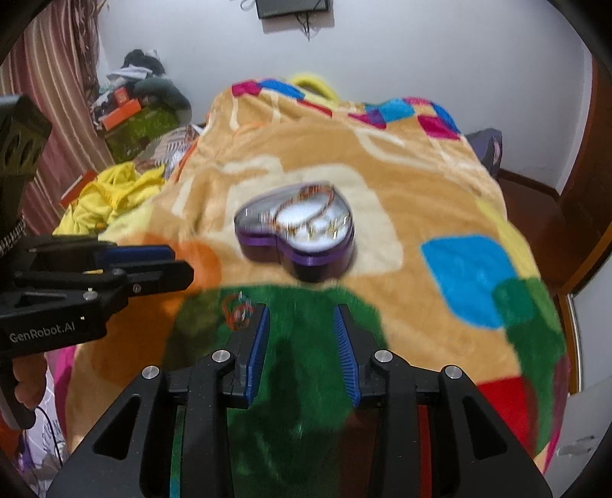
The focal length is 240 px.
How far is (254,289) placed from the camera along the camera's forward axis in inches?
7.10

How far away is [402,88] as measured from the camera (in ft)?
3.361

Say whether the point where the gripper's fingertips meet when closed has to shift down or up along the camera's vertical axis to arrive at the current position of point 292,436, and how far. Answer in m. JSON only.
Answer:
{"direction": "down", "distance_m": 0.066}

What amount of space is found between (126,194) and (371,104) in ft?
2.558

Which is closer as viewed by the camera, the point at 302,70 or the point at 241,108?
the point at 241,108

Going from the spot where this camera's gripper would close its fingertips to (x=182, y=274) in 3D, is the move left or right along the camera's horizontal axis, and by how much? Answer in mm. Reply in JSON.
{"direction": "left", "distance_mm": 69}

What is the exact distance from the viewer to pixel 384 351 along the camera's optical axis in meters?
0.080

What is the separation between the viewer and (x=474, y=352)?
0.370 feet

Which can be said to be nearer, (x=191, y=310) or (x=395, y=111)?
(x=191, y=310)

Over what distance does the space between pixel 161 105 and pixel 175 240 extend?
171.4cm

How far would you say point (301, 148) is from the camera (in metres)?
0.297

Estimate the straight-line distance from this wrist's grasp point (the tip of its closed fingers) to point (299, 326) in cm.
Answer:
2.6

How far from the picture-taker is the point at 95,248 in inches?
4.42

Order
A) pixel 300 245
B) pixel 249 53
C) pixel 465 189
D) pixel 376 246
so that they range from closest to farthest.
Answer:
1. pixel 300 245
2. pixel 376 246
3. pixel 465 189
4. pixel 249 53

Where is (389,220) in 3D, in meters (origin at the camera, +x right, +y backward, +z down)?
(0.089, -0.217, -0.032)

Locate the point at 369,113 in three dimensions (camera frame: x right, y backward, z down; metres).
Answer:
(0.222, -0.615, -0.433)

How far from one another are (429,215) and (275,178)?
187 millimetres

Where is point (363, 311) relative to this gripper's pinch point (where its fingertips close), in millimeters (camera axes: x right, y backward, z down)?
(41, -15, 1)

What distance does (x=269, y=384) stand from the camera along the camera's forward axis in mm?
128

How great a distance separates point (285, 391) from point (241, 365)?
0.221ft

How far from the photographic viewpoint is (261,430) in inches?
4.21

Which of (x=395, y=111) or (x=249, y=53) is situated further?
(x=249, y=53)

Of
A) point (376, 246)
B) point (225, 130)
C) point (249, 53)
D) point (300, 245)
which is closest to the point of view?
point (300, 245)

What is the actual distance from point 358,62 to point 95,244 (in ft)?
4.763

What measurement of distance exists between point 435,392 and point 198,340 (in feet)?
0.490

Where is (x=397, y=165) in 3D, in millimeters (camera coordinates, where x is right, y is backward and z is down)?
(128, -269, -112)

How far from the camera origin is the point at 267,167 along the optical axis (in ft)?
0.968
